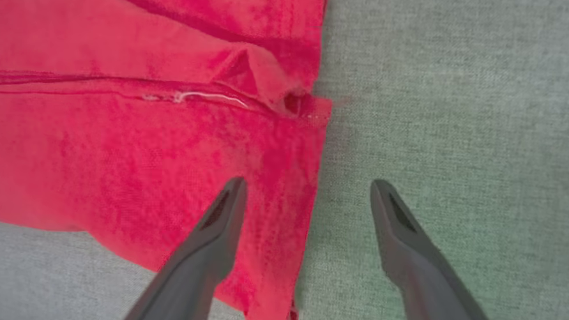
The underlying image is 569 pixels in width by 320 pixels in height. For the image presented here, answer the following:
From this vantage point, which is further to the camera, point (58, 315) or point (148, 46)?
point (58, 315)

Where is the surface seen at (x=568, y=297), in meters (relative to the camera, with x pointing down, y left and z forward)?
(0.053, -0.107, 0.114)

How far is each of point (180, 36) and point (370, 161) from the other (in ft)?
0.301

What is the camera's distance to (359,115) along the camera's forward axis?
12.6cm

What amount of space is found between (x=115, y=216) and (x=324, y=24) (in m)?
0.128

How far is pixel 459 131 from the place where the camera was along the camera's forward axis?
0.117 m

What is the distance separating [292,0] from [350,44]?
2.9 cm

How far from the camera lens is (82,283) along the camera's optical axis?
17.2cm

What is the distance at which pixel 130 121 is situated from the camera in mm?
144

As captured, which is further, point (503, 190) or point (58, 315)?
point (58, 315)

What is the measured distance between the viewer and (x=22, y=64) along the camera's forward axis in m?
0.150

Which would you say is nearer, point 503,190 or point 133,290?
point 503,190

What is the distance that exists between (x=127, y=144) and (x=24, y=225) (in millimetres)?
78

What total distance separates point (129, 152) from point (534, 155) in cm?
16.8

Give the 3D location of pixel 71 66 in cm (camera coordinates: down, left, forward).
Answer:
(-4.2, 9.6, 14.3)

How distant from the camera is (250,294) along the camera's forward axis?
0.450ft

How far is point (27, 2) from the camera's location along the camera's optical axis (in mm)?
141

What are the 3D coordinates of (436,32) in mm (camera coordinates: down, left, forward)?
(-50, -60, 116)

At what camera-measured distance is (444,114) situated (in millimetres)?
118

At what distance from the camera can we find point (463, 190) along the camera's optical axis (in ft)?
0.390

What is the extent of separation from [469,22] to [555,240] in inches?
3.51
